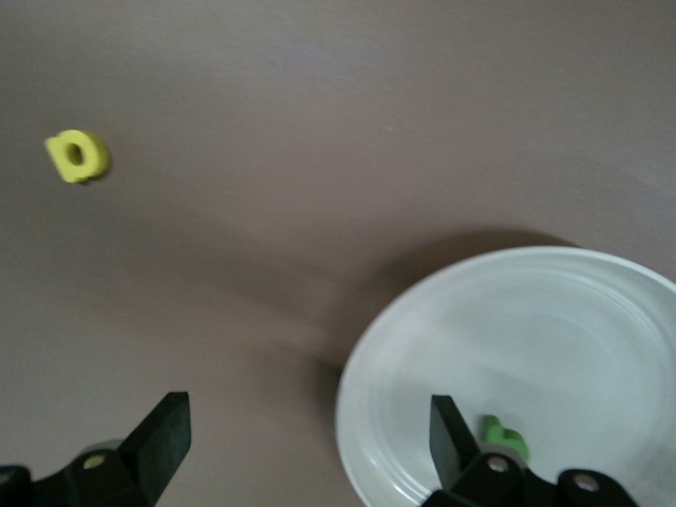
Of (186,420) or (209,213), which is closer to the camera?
(186,420)

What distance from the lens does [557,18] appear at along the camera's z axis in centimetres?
18.1

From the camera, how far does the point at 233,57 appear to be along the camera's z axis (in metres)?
0.199

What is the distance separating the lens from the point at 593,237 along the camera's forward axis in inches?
8.04

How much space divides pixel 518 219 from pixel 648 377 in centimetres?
11.2

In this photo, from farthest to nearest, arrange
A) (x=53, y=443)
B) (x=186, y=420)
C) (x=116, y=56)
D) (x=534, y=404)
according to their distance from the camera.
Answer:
1. (x=53, y=443)
2. (x=534, y=404)
3. (x=116, y=56)
4. (x=186, y=420)

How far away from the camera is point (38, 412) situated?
270 millimetres

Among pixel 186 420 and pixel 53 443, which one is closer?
pixel 186 420

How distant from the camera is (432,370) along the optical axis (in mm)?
228

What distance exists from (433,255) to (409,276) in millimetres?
17

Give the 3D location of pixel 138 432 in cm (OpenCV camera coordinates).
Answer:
(-6.0, 5.3, 12.1)

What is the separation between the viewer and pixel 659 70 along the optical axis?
0.182m

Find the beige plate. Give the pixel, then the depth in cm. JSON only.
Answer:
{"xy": [549, 317], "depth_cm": 21.4}

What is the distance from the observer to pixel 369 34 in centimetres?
19.0

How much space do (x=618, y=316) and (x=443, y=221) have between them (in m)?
0.102

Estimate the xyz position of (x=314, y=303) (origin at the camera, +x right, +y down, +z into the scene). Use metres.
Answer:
(-0.015, 0.027, 0.229)

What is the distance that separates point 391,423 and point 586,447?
4.43 inches

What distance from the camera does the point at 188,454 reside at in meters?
0.266
